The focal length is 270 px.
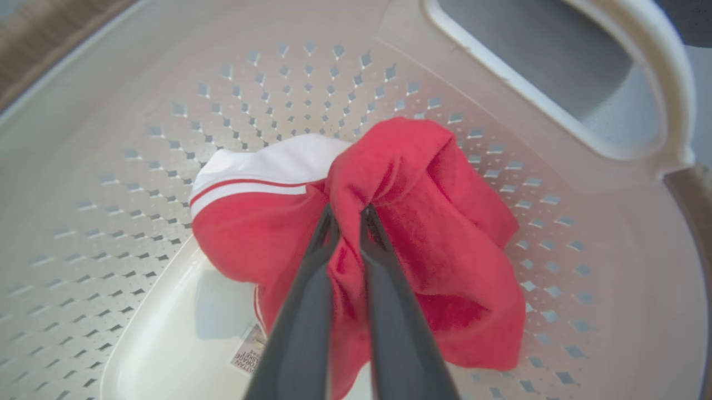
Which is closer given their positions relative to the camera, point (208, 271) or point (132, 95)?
point (132, 95)

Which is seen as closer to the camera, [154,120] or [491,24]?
[154,120]

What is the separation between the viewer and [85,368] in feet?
0.48

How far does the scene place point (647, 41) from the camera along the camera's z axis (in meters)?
0.07

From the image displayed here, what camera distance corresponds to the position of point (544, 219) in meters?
0.13

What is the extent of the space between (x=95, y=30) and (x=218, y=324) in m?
0.19

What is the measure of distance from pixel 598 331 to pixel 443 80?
0.13m

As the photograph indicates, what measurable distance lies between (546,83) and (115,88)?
1.136 ft

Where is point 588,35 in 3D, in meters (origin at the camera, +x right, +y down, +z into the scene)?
(0.257, -0.172, 0.288)

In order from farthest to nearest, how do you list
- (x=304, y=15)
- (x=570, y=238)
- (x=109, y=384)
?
(x=109, y=384) > (x=570, y=238) > (x=304, y=15)

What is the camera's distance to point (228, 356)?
0.19 meters

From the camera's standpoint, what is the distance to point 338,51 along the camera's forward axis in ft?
0.39

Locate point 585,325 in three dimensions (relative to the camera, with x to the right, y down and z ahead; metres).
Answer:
(0.103, 0.061, 0.118)

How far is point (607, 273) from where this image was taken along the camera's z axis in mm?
113

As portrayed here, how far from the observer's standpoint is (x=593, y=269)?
11.7 cm

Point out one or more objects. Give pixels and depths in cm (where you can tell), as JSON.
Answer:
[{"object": "cream perforated basket", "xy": [278, 73], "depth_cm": 12.8}, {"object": "clothing", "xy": [445, 233]}]

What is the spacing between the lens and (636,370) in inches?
3.75
